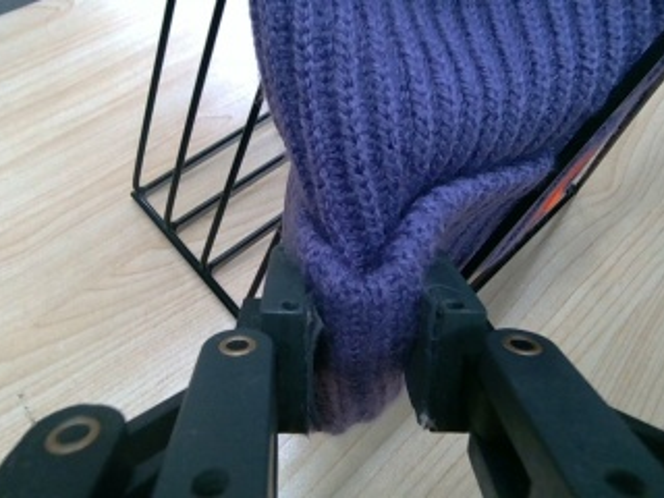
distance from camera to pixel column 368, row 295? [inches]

3.2 in

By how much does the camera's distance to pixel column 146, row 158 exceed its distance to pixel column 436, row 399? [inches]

6.7 in

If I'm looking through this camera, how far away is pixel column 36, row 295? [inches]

8.0 in

